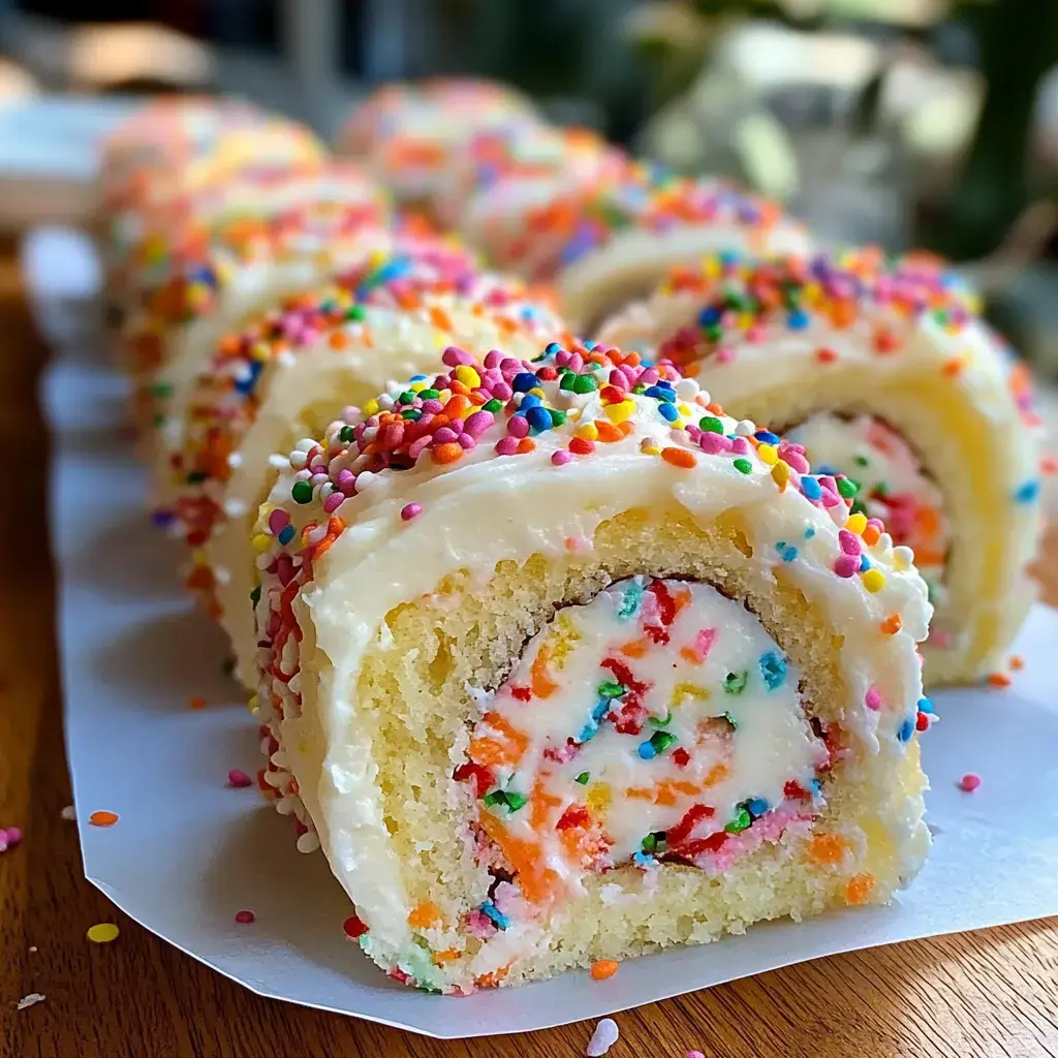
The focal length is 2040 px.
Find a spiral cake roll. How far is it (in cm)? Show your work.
Position in the image: (583, 671)
Endpoints: (260, 565), (922, 777)
Size in the image = sqrt((922 - 260)^2 + (777 - 565)^2) = 695 px
Actual size: about 7.0 cm
Distance = focal length * actual size / size in the image = 2040 * 7.0 / 695 = 20.5 cm
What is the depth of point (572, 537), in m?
0.200
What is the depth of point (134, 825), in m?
0.228
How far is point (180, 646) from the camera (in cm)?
27.8
